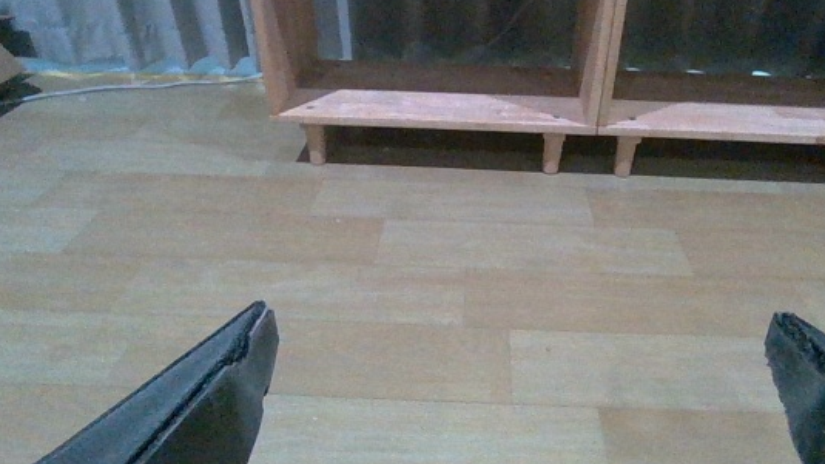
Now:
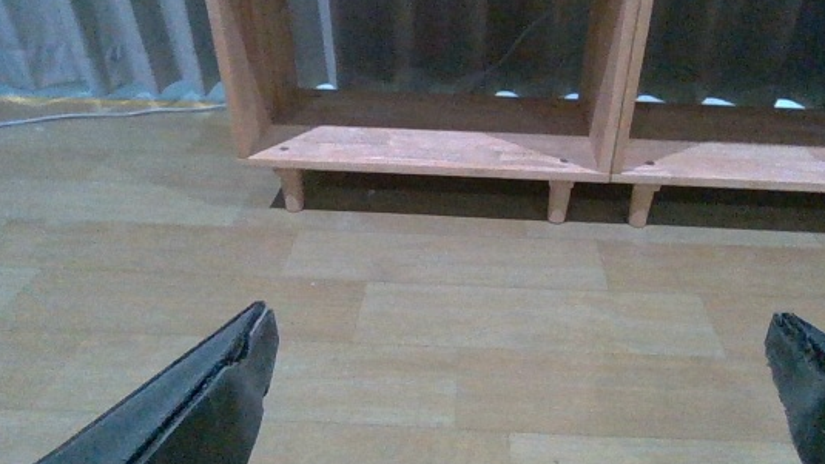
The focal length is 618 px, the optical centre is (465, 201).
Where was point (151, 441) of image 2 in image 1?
on the gripper
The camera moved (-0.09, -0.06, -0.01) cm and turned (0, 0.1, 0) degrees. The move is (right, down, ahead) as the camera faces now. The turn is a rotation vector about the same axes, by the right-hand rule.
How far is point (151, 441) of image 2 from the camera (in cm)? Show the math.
Same point in image 1: it moves with the camera, so can't triangulate
Estimated depth ≈ 6.9 cm
